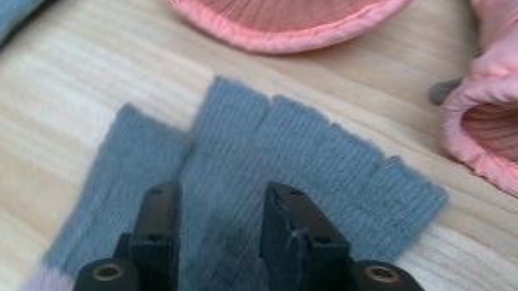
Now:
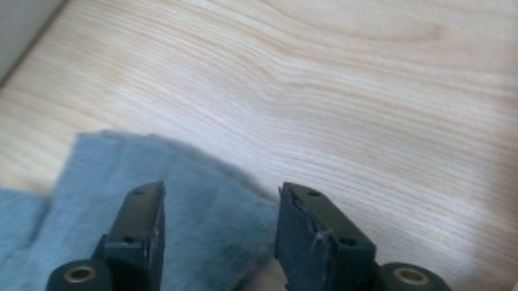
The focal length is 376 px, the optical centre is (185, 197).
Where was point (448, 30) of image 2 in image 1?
out of view
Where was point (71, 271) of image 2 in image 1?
on the gripper
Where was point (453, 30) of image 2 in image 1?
out of view
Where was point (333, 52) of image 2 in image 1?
out of view
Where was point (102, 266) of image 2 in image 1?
on the gripper
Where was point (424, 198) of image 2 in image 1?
out of view
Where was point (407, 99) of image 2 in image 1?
out of view
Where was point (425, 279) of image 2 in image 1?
on the gripper
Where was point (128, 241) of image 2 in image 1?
on the gripper
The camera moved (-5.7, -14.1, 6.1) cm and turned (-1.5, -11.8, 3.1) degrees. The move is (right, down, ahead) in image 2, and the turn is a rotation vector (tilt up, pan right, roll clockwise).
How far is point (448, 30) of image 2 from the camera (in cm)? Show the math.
In image 1: out of view, so can't triangulate
Estimated depth ≈ 15.3 cm
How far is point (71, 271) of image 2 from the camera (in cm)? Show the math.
In image 1: it moves with the camera, so can't triangulate
Estimated depth ≈ 7.0 cm
